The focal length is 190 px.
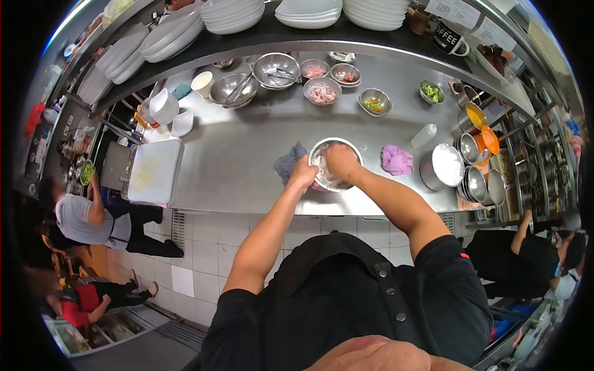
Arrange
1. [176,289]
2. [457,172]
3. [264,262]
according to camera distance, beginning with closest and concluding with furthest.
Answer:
[264,262] → [457,172] → [176,289]

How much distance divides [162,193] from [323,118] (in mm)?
912

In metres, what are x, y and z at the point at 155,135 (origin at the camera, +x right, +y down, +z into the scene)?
(-0.961, -0.340, 0.910)

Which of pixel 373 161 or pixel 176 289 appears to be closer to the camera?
pixel 373 161

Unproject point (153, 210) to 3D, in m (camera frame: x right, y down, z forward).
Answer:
(-1.755, 0.265, 1.686)

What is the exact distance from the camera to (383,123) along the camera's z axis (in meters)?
0.849

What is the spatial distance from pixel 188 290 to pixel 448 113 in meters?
2.734

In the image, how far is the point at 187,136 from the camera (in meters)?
0.885

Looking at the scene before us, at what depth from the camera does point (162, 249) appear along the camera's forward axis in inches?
65.18

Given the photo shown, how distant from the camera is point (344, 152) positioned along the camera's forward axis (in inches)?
21.03

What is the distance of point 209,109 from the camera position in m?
0.922

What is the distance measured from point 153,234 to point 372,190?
2.422 metres

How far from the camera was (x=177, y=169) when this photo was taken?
83.3 centimetres

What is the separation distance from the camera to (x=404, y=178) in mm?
775

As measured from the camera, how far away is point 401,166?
2.422 ft

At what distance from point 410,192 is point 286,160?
0.503 metres

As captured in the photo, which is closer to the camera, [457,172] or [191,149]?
[457,172]

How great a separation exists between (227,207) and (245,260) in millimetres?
446

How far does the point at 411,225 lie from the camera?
0.362 meters

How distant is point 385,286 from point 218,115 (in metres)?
1.042

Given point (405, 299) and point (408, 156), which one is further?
point (408, 156)

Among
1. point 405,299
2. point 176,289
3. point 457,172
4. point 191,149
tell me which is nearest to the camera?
point 405,299

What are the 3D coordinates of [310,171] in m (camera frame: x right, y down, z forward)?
(0.017, -0.043, 0.510)
